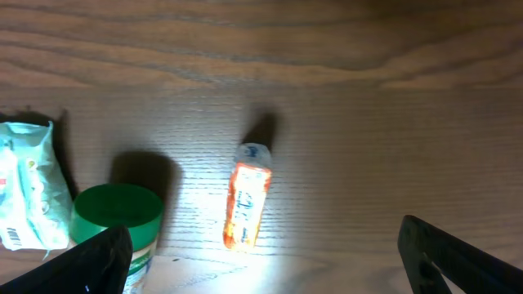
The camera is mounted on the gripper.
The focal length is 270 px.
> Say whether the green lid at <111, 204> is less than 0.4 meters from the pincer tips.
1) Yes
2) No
1)
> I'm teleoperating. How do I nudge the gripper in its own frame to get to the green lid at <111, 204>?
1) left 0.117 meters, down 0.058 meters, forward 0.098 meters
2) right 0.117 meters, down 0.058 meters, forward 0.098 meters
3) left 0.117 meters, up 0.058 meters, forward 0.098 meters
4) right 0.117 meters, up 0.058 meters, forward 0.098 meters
1)
